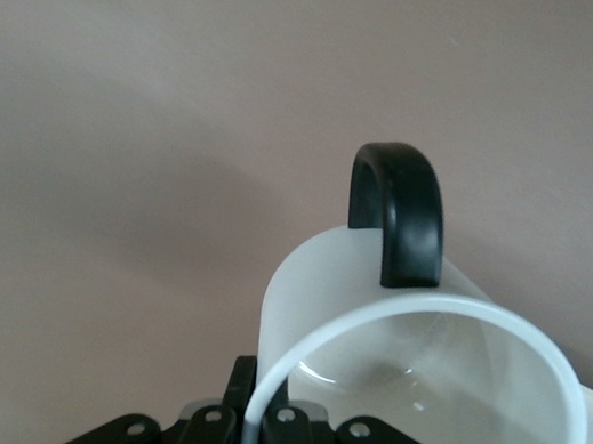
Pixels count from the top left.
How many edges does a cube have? Twelve edges
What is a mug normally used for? It is normally used for drinking hot drinks such as tea or coffee.
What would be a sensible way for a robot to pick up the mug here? Grip it gently but firmly by the handle or the rim so it doesn't slip or get damaged.
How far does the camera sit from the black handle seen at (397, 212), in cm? Depth: 11.9 centimeters.
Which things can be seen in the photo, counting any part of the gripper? A white mug with a black handle, and black gripper fingers
